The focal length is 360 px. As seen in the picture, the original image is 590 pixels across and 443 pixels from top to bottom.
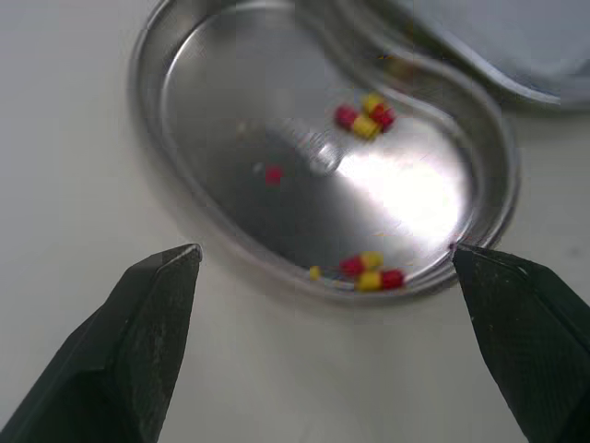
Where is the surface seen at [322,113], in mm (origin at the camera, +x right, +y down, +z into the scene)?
(10, -53, 178)

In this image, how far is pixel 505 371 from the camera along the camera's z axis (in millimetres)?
76

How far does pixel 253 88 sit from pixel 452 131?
0.100 metres

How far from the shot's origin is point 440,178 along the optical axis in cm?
16.7

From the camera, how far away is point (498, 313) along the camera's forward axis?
7.9 cm

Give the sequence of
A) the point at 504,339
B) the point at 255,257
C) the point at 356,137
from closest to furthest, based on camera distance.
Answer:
the point at 504,339, the point at 255,257, the point at 356,137

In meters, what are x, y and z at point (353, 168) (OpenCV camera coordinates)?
(0.025, -0.025, 0.173)

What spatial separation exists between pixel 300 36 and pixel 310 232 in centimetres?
10.1

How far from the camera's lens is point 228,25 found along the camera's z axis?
186mm

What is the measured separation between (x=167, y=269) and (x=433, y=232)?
12.3 cm

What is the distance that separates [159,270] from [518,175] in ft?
0.533

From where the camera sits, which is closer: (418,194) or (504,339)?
(504,339)

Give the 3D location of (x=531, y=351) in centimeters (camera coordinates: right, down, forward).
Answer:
(4.4, 2.5, 6.8)

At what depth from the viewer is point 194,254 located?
0.099 m

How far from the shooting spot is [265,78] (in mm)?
184

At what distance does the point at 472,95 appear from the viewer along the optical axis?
157mm

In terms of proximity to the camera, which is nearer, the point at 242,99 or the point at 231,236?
the point at 231,236

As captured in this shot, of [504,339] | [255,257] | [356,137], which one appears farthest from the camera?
[356,137]

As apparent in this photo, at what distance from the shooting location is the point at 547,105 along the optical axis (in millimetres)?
157

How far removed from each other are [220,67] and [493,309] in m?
0.168

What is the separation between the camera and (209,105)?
0.183 metres

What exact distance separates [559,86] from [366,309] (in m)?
0.133
